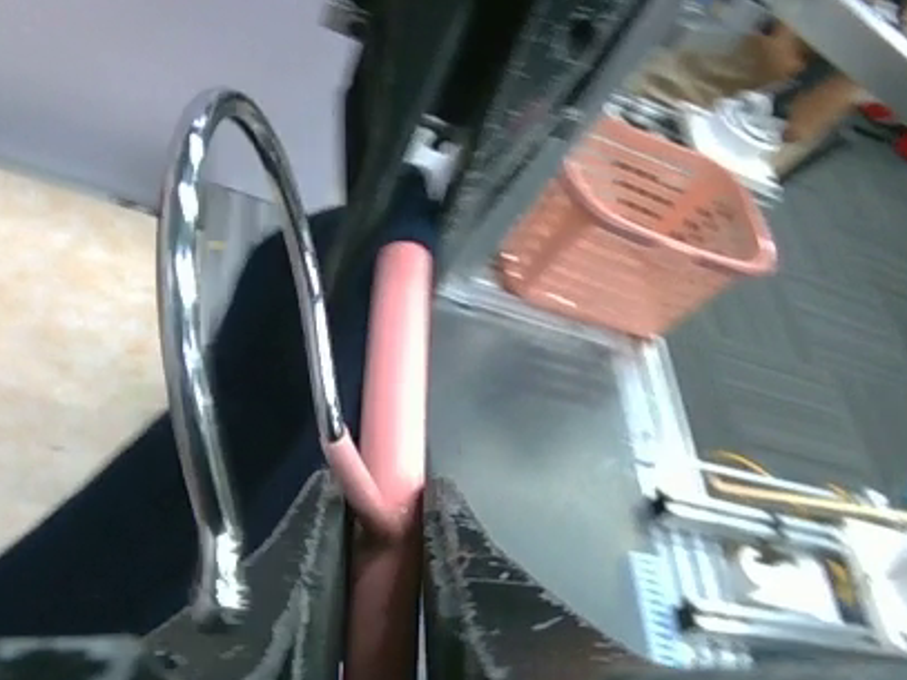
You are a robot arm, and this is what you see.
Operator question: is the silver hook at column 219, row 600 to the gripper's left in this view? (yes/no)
yes
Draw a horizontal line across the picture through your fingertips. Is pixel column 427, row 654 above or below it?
below
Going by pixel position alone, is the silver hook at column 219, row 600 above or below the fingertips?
below
